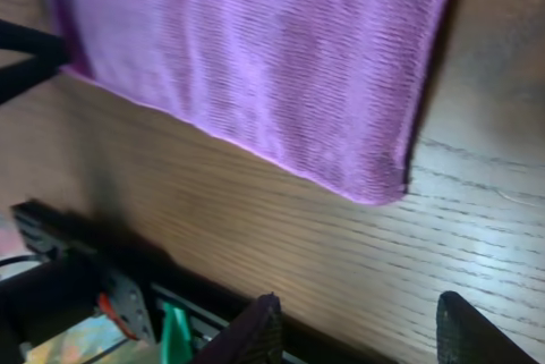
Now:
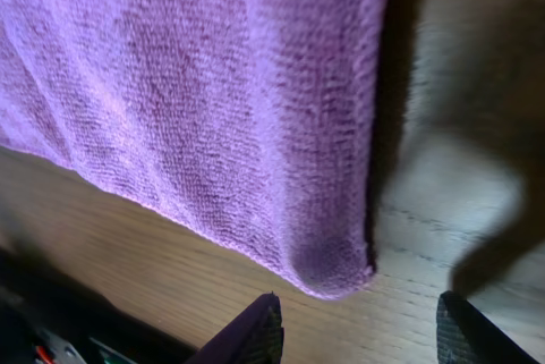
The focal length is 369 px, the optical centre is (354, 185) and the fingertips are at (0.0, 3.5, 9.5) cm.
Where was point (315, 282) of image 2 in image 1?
[365, 190]
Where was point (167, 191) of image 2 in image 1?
[271, 129]
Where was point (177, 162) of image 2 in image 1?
[286, 109]
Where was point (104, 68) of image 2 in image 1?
[256, 44]
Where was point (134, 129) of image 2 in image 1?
[263, 83]
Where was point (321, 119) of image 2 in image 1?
[398, 69]
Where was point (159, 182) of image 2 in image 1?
[268, 122]
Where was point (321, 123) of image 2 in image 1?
[397, 71]
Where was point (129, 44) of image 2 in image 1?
[282, 30]
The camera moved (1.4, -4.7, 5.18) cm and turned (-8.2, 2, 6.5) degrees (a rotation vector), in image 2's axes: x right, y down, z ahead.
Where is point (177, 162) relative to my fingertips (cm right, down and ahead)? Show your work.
Same point in image 1: (286, 109)
Lens distortion: small
With the camera's turn undone = (286, 109) rotated by (8.2, -2, -6.5) degrees = (258, 61)
Parallax in y = 61 - 162 = -101 px
Pixels from centre = 61 - 185 = -124 px
Depth = (focal length * move down - pixels from centre * move ahead) / parallax = (369 * (-4.7) - (-124) * 5.18) / (-101) = (-1734.3 - (-642.32)) / (-101) = -1091.98 / (-101) = 10.8 cm
Right of the camera = (x - centre x) * depth / focal length = (177 - 354) * 10.8 / 369 = -5.2 cm
Down from the camera = (y - centre y) * depth / focal length = (162 - 185) * 10.8 / 369 = -0.7 cm
Offset = (right, down, depth) - fingertips = (-5.2, -0.7, 10.8) - (0.0, 3.5, 9.5) = (-5.2, -4.2, 1.3) cm
Between the fingers? no
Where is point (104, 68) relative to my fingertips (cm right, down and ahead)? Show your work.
Same point in image 1: (256, 44)
Lens distortion: small
With the camera's turn undone = (256, 44) rotated by (8.2, -2, -6.5) degrees = (215, -8)
Parallax in x = 215 - 104 = 111 px
Pixels from centre = 215 - 354 = -139 px
Depth = (focal length * move right - pixels from centre * move ahead) / parallax = (369 * 1.4 - (-139) * 5.18) / 111 = (516.6 - (-720.02)) / 111 = 1236.62 / 111 = 11.1 cm
Right of the camera = (x - centre x) * depth / focal length = (104 - 354) * 11.1 / 369 = -7.5 cm
Down from the camera = (y - centre y) * depth / focal length = (68 - 185) * 11.1 / 369 = -3.5 cm
Offset = (right, down, depth) - fingertips = (-7.5, -3.5, 11.1) - (0.0, 3.5, 9.5) = (-7.5, -7.0, 1.6) cm
Between the fingers? no
